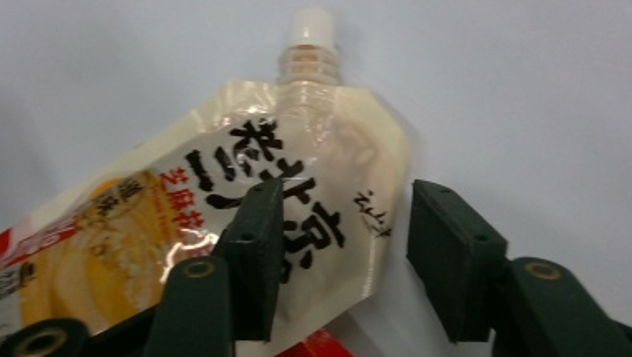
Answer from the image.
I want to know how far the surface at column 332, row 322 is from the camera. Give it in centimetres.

11.0 centimetres

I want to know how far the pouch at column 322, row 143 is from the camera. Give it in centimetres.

12.0 centimetres

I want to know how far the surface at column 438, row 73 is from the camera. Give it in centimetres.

13.0 centimetres

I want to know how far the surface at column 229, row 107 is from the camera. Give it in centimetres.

13.9 centimetres

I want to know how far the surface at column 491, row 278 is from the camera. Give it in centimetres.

6.8 centimetres

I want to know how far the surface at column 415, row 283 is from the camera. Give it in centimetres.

10.9 centimetres

